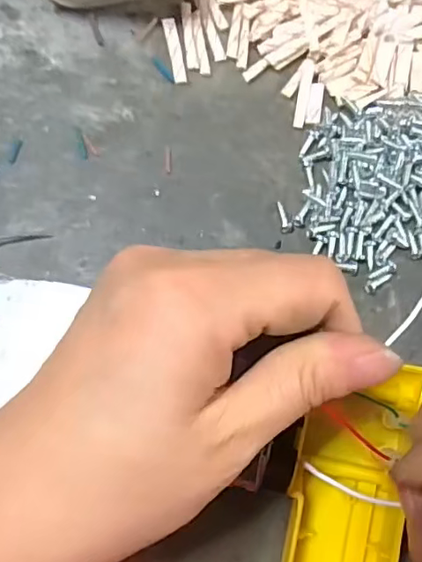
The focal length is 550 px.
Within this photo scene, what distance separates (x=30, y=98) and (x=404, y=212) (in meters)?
0.171

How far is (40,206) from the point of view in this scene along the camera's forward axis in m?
0.252

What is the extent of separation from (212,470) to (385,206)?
158mm

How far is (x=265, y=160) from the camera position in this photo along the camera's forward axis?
25.7cm

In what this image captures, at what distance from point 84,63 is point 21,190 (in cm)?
6.3

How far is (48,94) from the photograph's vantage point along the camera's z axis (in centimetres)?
26.0

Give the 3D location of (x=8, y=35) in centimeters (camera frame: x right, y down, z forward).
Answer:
(-8.4, -10.4, 26.4)

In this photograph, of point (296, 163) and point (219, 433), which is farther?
point (296, 163)

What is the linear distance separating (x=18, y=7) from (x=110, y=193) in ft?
0.294

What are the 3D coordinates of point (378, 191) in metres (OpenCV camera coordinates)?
(0.077, -0.041, 0.248)

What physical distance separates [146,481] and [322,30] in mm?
214

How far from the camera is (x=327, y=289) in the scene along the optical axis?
0.480 ft

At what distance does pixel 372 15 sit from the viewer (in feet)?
0.855

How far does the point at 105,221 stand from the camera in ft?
0.824

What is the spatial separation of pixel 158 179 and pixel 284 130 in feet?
0.202

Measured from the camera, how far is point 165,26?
0.870 ft

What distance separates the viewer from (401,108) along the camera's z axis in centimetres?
25.5

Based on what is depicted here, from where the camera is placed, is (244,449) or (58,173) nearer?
(244,449)

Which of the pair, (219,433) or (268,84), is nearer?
(219,433)

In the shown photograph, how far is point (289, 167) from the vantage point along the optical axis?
256 millimetres

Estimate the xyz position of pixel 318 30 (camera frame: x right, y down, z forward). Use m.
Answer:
(0.050, -0.113, 0.257)
